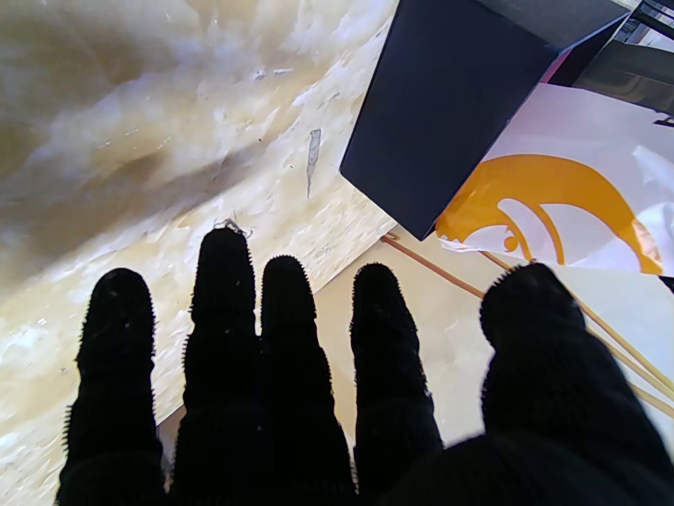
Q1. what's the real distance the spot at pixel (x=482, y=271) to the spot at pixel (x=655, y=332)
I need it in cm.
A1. ~22.5 centimetres

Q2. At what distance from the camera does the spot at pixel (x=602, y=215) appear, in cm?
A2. Its depth is about 20.0 centimetres.

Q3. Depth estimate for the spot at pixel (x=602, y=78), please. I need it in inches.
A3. Close to 30.7 inches.

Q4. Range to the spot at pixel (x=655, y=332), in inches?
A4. About 19.8 inches.

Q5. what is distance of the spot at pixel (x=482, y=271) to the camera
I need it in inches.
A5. About 21.2 inches.

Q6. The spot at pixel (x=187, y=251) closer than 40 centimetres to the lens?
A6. yes

